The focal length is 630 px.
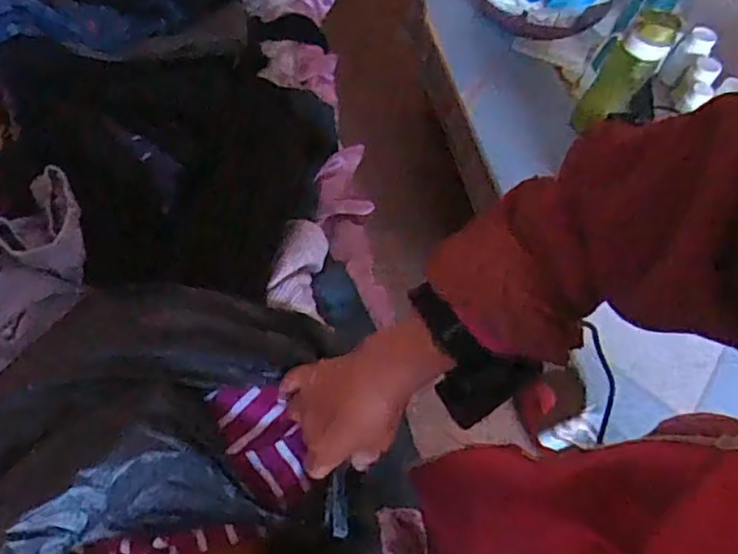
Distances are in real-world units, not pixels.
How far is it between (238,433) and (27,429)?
0.172 meters

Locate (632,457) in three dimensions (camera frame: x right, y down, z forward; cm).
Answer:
(17.4, 12.1, 45.4)

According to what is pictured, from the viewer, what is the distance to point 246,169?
99.9 cm

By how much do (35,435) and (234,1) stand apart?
979 mm

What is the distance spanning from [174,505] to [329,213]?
0.649 m

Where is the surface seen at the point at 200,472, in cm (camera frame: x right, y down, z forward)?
(-12.7, 14.6, 46.2)

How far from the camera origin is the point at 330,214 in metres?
1.041

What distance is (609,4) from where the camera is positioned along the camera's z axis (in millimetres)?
1209

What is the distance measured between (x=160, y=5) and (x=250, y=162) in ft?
1.125

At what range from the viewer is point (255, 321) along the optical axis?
57.5cm

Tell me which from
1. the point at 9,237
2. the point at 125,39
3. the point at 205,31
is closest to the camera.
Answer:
the point at 9,237

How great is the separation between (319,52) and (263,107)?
0.948ft

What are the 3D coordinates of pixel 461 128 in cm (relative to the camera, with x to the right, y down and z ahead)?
(16.3, -27.1, 116.2)

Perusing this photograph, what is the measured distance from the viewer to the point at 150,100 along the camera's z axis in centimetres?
93.6

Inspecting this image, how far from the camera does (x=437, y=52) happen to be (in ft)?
4.080

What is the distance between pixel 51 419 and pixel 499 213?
0.383 metres

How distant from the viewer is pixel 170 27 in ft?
3.444

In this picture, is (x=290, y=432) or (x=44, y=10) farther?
(x=44, y=10)

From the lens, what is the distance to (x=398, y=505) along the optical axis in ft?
2.594

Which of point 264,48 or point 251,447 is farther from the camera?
point 264,48

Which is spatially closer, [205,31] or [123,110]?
[123,110]

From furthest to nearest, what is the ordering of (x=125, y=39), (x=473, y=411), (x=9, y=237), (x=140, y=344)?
(x=125, y=39) → (x=9, y=237) → (x=140, y=344) → (x=473, y=411)

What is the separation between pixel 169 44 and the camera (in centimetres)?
100.7
